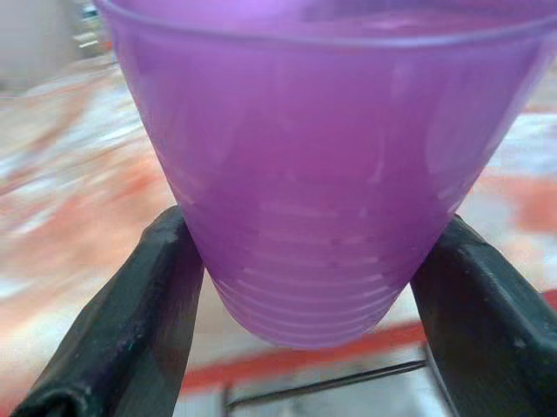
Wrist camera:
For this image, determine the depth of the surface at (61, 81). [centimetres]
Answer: About 73.2 cm.
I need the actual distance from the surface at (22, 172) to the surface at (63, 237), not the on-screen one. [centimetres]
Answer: My estimate is 15.2 cm.
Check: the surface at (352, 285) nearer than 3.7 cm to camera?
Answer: no
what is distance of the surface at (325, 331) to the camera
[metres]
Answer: 0.085 m.
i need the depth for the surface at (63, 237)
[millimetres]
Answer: Roughly 219 mm from the viewpoint.
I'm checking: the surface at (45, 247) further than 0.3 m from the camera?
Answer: no
